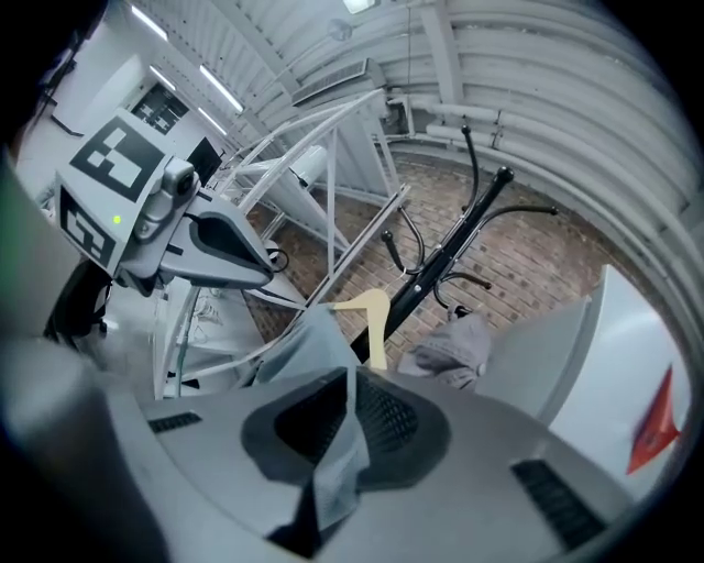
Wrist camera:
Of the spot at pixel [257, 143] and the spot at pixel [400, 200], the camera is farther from the spot at pixel [257, 143].
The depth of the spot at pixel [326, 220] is 73.7cm.
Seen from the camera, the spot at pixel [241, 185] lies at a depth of 115.7cm.
